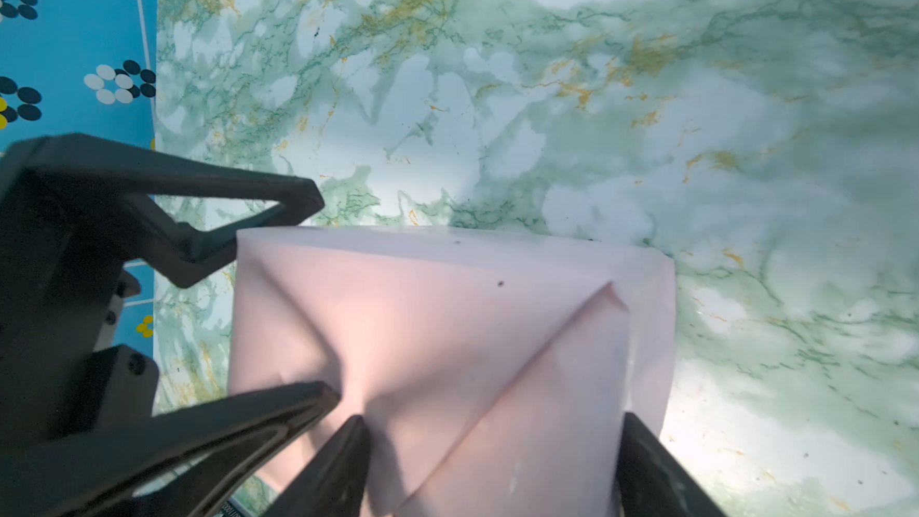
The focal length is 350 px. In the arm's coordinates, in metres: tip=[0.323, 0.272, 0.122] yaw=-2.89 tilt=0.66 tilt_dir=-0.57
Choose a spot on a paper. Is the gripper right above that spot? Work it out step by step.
Paper: pixel (494, 343)
Spot straight below the gripper: (486, 431)
Offset right in the image ≈ 0.013 m
Offset up in the image ≈ 0.030 m
Image right, in the arm's axes = (cos(yaw), sin(yaw)) = (cos(-2.89), sin(-2.89)) = (-0.969, -0.249)
Image up, in the arm's axes = (-sin(yaw), cos(yaw)) = (0.249, -0.969)
Move = offset right × image right + offset up × image up = 0.013 × (-0.969, -0.249) + 0.030 × (0.249, -0.969) = (-0.005, -0.032) m
Target = tip + move = (0.323, 0.272) + (-0.005, -0.032) = (0.318, 0.240) m
Distance to move = √((-0.005)² + (-0.032)²) = 0.032 m
Lined up (within 0.02 m)? 0.032 ≥ 0.02, so no
